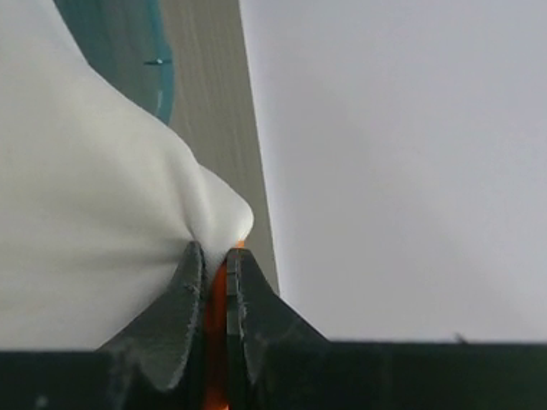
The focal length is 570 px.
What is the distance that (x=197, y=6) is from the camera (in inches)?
22.42

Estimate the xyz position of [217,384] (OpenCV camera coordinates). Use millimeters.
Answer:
(-11, 36, 111)

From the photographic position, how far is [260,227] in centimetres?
73.5

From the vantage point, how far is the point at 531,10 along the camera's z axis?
47.8cm

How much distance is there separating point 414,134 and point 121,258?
0.48 metres

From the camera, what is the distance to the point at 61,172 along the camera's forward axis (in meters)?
0.16

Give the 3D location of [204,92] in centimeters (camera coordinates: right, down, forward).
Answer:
(-7.4, -12.1, 60.1)

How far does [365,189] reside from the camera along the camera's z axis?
0.65m

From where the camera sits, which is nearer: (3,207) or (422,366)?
(422,366)

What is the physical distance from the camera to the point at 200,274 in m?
0.12

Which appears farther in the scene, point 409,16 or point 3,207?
point 409,16

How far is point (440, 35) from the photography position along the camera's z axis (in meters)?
0.53

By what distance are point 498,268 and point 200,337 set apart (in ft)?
1.85

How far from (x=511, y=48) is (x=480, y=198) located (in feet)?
0.50

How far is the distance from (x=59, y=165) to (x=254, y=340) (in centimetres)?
10.2

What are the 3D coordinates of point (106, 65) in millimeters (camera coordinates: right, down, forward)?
(-127, -107, 419)

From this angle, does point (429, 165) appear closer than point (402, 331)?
Yes

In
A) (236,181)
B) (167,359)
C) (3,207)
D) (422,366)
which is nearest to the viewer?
(422,366)

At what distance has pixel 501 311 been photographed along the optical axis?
62.2 cm

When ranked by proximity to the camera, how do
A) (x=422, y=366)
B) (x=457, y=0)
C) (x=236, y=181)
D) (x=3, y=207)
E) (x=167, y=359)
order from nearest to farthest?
(x=422, y=366), (x=167, y=359), (x=3, y=207), (x=457, y=0), (x=236, y=181)

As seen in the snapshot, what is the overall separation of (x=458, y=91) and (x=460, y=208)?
0.12 m

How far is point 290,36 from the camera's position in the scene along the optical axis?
1.998 ft

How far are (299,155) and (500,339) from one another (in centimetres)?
30.3
